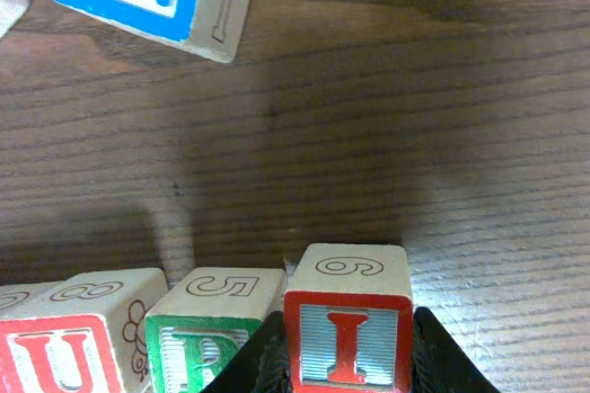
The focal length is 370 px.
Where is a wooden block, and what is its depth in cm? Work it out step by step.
Location: (350, 309)
Opposite edges: (285, 323), (412, 323)
Apparent size = 412 − 285 = 127 px
Actual size ≈ 2.9 cm
Distance from the camera = focal length × actual size / apparent size = 370 × 2.9 / 127 = 8.4 cm
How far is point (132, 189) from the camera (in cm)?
11.3
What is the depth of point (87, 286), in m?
0.108
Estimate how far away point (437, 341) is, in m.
0.073
